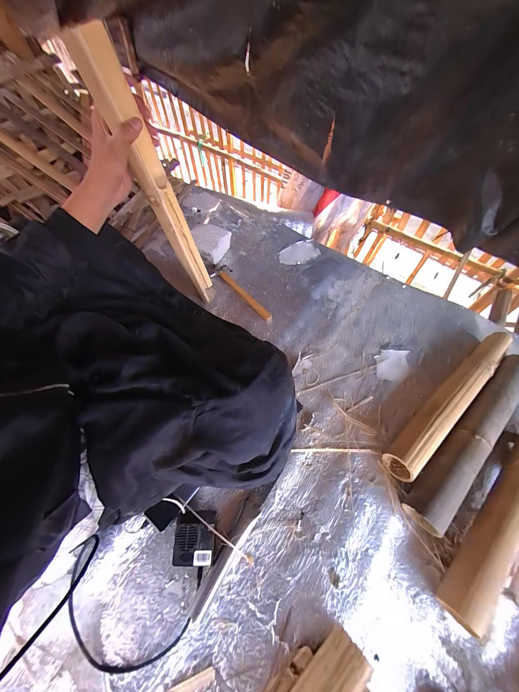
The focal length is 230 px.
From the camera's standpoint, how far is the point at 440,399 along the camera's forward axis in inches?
21.20

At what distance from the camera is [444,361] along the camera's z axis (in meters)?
0.662

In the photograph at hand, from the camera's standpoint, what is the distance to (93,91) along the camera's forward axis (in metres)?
0.313

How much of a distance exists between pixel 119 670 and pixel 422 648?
19.31 inches

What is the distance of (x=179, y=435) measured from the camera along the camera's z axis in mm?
351

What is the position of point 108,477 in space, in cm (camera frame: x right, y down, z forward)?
(-21.8, 19.0, 33.7)

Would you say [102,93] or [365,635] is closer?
[102,93]

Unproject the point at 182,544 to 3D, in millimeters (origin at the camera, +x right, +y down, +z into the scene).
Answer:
(-136, 349, 409)

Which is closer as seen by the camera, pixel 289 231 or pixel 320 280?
pixel 320 280

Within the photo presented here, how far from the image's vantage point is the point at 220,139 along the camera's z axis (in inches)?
53.82

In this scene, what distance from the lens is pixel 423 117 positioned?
0.763 m

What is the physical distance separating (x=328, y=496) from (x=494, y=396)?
1.520ft

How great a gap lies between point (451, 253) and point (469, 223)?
0.208 metres

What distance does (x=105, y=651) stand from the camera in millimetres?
373

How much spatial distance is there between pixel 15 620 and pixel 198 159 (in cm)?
205.4

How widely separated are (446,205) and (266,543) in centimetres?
137.5

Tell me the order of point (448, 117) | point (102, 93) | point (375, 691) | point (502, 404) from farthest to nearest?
point (448, 117) → point (502, 404) → point (375, 691) → point (102, 93)

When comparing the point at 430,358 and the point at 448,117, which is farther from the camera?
the point at 448,117

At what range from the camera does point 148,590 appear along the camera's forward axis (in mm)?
412

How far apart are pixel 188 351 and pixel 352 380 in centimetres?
43.6

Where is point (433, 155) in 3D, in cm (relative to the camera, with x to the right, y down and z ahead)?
(64.9, -71.4, 86.9)

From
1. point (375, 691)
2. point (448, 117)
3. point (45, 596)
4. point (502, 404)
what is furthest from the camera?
point (448, 117)

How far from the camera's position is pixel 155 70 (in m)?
1.291
